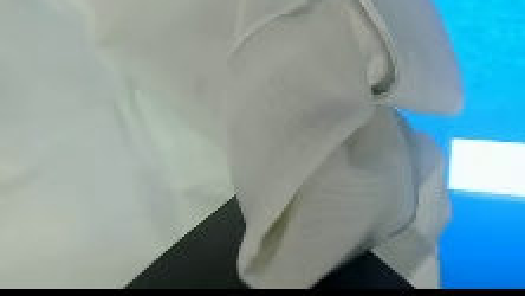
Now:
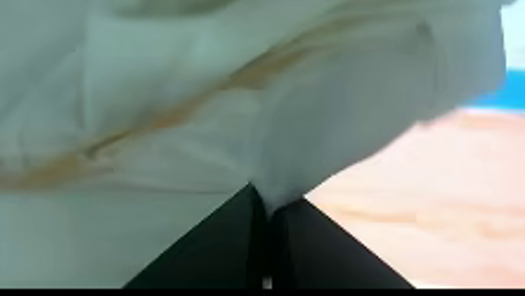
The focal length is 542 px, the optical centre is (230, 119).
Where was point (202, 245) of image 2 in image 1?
on the gripper
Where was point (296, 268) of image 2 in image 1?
on the gripper
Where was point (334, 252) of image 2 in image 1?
on the gripper
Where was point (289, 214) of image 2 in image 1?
on the gripper
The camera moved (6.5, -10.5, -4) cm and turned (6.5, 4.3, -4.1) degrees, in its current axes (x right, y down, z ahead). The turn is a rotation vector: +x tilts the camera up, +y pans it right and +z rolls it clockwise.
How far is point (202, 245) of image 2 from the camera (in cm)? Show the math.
In image 1: it moves with the camera, so can't triangulate
Depth ≈ 11.7 cm
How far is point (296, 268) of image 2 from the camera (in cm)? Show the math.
In image 1: it moves with the camera, so can't triangulate
Depth ≈ 11.1 cm
